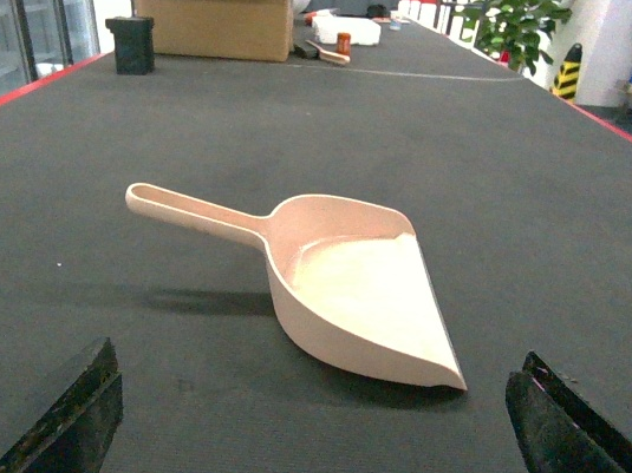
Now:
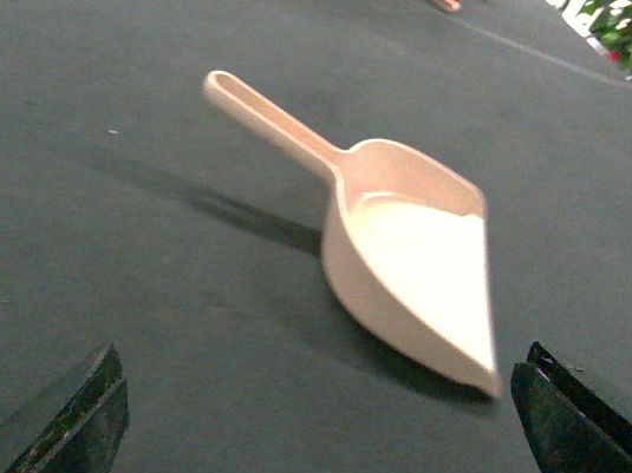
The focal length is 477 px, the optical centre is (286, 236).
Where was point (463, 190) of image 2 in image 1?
[388, 215]
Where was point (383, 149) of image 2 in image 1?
[302, 203]
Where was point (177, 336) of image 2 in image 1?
[159, 430]
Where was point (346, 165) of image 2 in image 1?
[272, 228]
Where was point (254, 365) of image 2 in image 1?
[236, 432]
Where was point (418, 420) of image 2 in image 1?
[399, 433]
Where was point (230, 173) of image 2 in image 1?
[176, 268]
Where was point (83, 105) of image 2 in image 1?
[26, 250]
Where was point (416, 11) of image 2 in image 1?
[313, 73]
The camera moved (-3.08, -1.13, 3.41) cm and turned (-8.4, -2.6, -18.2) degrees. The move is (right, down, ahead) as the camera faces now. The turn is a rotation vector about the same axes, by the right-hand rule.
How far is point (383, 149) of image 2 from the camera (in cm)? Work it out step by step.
Same point in image 1: (302, 203)
Lens distortion: small
Without the rotation = (302, 203) rotated by (8.4, 2.6, 18.2) degrees = (345, 143)
Shift in x = 345 - 383 = -38 px
Pixels from centre = 345 - 286 = 59 px
Depth = (focal length · move right - pixels from centre · move ahead) / shift = (477 · (-3.08) - 59 · 3.41) / (-38) = (-1469.16 - 201.19) / (-38) = -1670.35 / (-38) = 44.0 cm
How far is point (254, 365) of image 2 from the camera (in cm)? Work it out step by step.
Same point in image 1: (236, 432)
Lens distortion: small
Without the rotation = (236, 432) rotated by (8.4, 2.6, 18.2) degrees = (214, 334)
Shift in x = 214 - 254 = -40 px
Pixels from centre = 214 - 286 = -72 px
Depth = (focal length · move right - pixels from centre · move ahead) / shift = (477 · (-3.08) - (-72) · 3.41) / (-40) = (-1469.16 - (-245.52)) / (-40) = -1223.64 / (-40) = 30.6 cm
